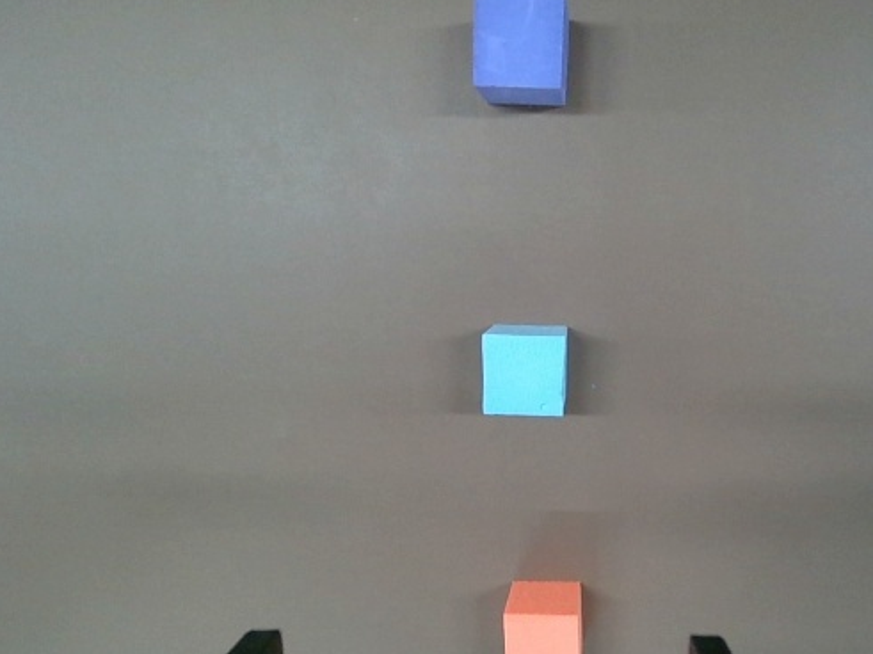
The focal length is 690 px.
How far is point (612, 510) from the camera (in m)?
0.585
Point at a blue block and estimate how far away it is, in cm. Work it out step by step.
Location: (520, 23)
Edge pixels: (473, 47), (568, 47)
Size in the image = 568 - 473 = 95 px
Physical size ≈ 6.3 cm
Depth = focal length · physical size / size in the image = 690 · 6.3 / 95 = 45.8 cm
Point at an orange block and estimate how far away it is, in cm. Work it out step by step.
Location: (543, 610)
Edge pixels: (504, 632), (580, 632)
Size in the image = 580 - 504 = 76 px
Physical size ≈ 6.1 cm
Depth = focal length · physical size / size in the image = 690 · 6.1 / 76 = 55.4 cm
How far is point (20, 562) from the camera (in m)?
0.647
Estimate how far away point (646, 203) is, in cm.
52.6
